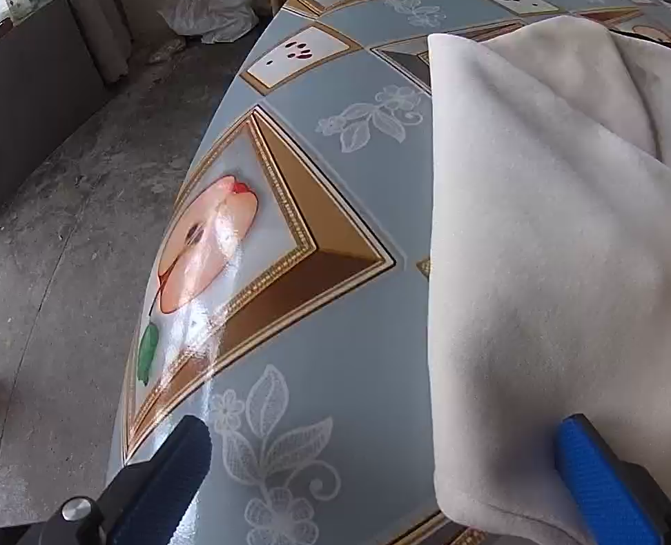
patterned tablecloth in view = Y
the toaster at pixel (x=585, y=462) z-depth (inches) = no toaster in this image
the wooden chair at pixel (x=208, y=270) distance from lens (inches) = not in this picture
